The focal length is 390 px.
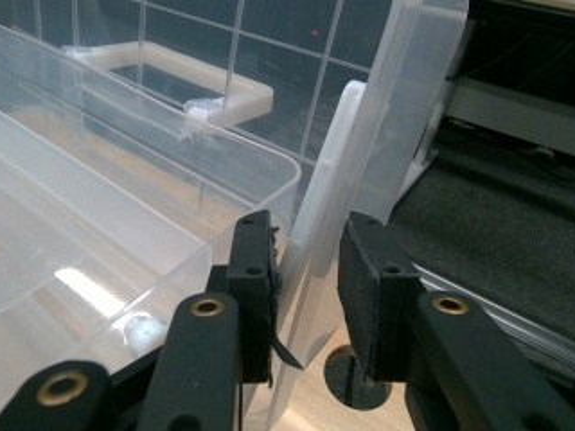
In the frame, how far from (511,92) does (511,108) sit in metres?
0.06

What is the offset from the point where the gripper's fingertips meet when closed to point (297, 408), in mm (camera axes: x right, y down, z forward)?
(2, 124, 151)

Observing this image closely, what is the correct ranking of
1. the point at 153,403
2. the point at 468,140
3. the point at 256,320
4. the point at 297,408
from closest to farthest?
the point at 153,403 → the point at 256,320 → the point at 297,408 → the point at 468,140

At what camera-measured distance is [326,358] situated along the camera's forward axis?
294 mm

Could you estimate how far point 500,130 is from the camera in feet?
4.54

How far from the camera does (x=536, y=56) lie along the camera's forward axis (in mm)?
1368

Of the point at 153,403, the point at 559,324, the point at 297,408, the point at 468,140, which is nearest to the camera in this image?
the point at 153,403

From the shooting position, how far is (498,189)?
1.53 meters

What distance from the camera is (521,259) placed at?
49.97 inches

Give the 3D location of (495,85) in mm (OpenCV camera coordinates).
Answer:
(710, -447, 1355)

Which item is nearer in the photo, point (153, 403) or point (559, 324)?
point (153, 403)

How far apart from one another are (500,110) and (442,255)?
541 millimetres

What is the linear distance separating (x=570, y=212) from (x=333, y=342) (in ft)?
4.99

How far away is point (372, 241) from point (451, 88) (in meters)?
1.47

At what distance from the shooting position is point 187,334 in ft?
0.21

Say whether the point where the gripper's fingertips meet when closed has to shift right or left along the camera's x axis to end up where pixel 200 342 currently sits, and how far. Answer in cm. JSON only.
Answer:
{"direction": "left", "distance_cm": 1.9}

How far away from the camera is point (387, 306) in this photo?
0.08 m

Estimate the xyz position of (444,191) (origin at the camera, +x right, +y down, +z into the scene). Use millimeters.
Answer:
(595, -92, 1500)

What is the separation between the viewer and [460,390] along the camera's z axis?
0.186 ft

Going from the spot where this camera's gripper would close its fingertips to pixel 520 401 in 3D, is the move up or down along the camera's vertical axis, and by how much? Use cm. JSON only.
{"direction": "down", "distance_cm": 1.8}

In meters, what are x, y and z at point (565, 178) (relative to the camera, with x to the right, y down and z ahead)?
(1.118, -0.149, 1.602)

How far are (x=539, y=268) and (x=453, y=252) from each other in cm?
26.3

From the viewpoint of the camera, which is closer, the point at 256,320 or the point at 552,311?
the point at 256,320

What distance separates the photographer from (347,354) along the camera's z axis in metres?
0.30

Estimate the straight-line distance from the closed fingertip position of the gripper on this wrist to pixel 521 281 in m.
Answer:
1.31
